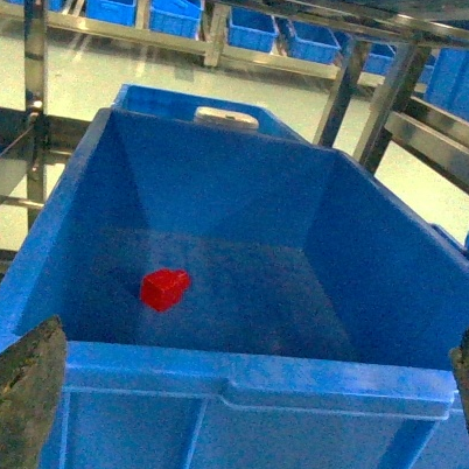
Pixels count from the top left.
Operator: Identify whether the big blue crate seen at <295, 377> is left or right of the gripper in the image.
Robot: right
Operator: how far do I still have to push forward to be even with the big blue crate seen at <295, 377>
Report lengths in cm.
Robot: 8.4 centimeters
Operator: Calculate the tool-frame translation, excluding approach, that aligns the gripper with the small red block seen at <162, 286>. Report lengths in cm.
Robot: left by 7.9 centimeters, down by 24.9 centimeters
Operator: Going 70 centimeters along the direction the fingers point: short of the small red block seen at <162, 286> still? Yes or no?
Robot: no
